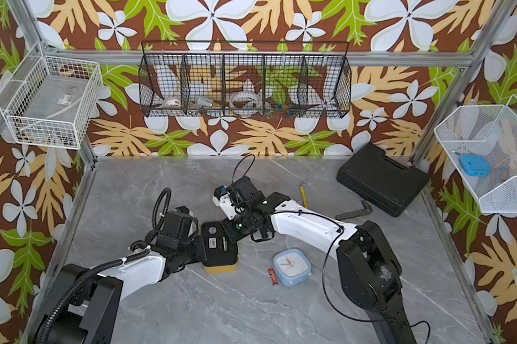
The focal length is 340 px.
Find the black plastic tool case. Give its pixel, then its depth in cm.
(392, 184), 110.4 cm
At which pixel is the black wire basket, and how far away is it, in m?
(225, 77), 0.983 m
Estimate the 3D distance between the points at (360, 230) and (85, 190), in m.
0.95
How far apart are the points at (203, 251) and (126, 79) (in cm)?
56.8
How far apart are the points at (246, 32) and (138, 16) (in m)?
0.28
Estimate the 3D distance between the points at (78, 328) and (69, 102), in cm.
61.6
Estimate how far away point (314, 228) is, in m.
0.63
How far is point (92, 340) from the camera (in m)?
0.45
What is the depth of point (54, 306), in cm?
47.3
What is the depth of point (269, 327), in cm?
86.4
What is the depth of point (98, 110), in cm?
110.9
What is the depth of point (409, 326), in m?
0.63
